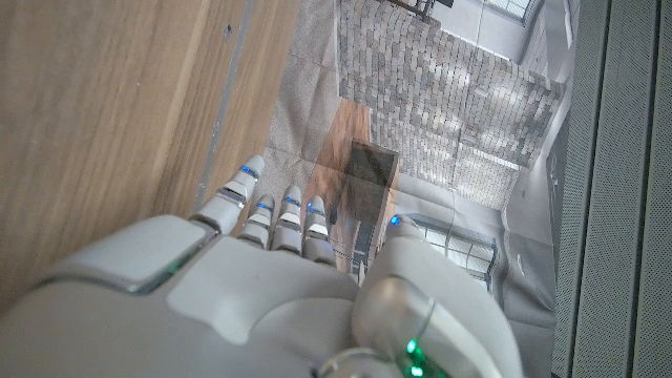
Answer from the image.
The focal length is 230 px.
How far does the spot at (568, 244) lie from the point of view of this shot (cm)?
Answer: 117.7 cm
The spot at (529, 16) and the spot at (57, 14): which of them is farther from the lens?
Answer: the spot at (529, 16)
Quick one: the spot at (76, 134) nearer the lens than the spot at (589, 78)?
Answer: yes
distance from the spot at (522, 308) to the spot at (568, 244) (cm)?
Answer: 90.6 cm
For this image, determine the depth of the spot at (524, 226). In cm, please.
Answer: 63.0 cm
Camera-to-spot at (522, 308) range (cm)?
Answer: 60.6 cm
